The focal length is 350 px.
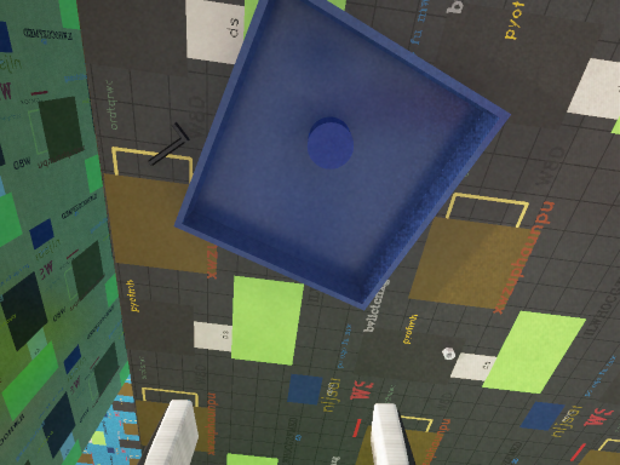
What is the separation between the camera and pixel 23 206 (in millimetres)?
624

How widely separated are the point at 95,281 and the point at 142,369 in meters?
0.527

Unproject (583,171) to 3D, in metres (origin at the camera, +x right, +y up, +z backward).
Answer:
(0.258, 0.058, -0.331)

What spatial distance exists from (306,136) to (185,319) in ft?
0.868

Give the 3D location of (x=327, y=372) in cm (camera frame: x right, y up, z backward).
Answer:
(2.3, -18.3, -45.9)

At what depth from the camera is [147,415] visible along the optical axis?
50.8 centimetres

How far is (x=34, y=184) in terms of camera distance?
643mm

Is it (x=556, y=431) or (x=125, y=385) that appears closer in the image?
(x=556, y=431)

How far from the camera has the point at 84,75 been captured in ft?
2.432

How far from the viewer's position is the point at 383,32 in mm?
284

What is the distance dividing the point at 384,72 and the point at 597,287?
1.104 ft

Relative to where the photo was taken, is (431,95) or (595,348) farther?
(595,348)

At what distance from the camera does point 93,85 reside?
30.8 centimetres

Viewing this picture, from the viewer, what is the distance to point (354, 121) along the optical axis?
313 millimetres

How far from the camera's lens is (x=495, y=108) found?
0.903 feet

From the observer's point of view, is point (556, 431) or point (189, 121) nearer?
point (189, 121)

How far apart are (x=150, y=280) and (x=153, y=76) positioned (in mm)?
218
